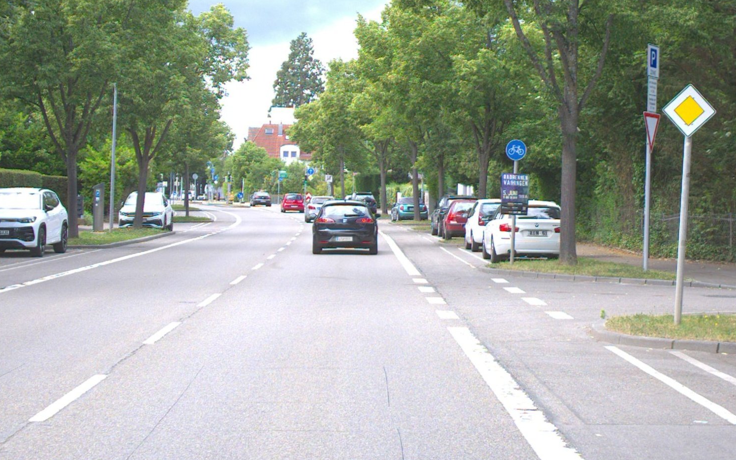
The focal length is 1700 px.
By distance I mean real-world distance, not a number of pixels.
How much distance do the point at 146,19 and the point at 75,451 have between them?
40.1m

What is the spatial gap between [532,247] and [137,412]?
87.9 feet

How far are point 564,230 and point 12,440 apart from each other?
92.9ft

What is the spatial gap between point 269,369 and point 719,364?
4.15 meters

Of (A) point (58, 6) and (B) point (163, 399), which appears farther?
(A) point (58, 6)

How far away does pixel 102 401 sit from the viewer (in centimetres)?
1262

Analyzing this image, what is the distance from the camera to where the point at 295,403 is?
41.1ft

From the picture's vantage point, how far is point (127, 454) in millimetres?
10088

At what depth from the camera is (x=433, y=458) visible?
9.95 meters

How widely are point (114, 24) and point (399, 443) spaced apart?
40.2 metres

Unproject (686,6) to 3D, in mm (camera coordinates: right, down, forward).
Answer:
(6138, -4278, 32795)

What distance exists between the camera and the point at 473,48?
54105mm

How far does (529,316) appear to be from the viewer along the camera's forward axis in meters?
22.4

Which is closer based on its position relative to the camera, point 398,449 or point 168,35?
point 398,449

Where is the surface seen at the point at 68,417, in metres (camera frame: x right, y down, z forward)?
(-2.05, 1.27, 11.69)

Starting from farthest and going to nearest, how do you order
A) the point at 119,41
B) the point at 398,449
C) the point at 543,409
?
the point at 119,41
the point at 543,409
the point at 398,449

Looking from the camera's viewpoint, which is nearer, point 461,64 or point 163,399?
point 163,399

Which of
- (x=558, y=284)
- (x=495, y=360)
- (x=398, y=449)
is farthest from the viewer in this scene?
(x=558, y=284)

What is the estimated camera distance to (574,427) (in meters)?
11.4

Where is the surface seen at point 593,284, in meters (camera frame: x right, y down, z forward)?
(3.92, 0.95, 29.67)

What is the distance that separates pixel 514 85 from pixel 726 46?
1862 centimetres

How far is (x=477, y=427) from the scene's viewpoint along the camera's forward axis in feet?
37.4

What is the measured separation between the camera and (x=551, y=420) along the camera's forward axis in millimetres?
11782
